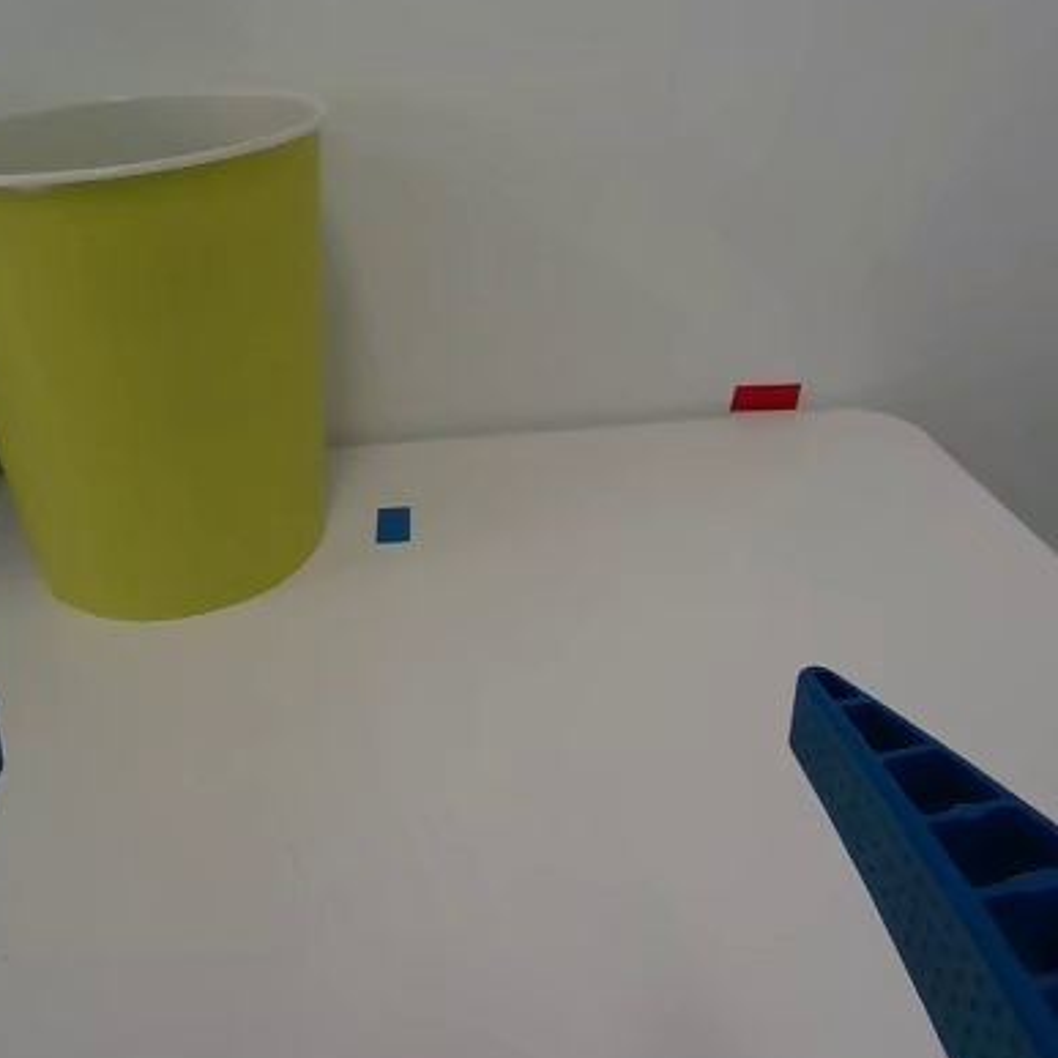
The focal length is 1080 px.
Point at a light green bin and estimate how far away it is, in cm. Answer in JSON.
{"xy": [143, 359], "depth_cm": 46.5}
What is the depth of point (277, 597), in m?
0.55
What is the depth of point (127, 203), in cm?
42.6
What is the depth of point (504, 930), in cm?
35.7
